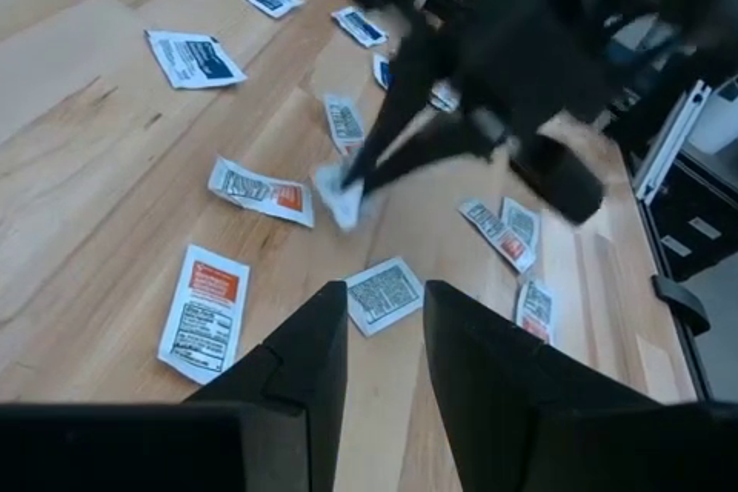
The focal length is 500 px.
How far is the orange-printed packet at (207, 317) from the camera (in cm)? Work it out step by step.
Real size ≈ 3.0 cm
Opposite edges: (172, 307), (239, 327)
Size in pixels = √((239 − 172)² + (327 − 307)²) = 70 px
Distance = focal length × real size ÷ size in pixels = 500 × 3.0 ÷ 70 = 21.4 cm
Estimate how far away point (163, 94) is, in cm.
28.2
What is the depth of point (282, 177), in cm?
28.8
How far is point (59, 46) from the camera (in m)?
0.264
